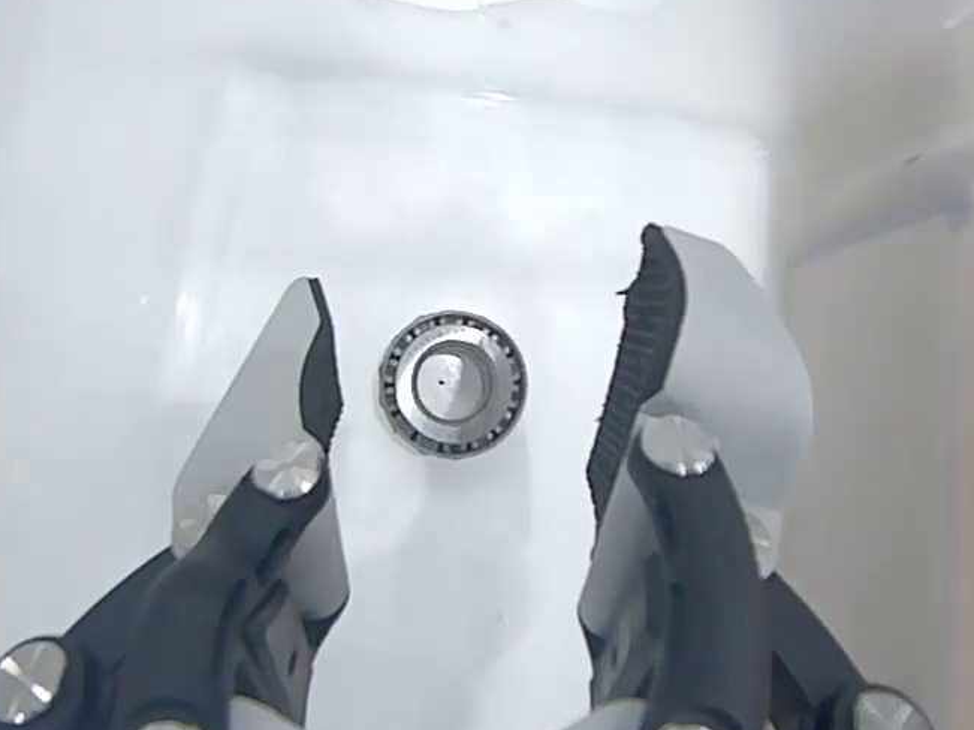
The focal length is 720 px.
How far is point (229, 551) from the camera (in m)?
0.08
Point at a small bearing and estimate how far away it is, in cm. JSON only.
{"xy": [449, 382], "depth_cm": 19.3}
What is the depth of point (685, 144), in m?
0.22
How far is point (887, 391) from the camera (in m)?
0.16
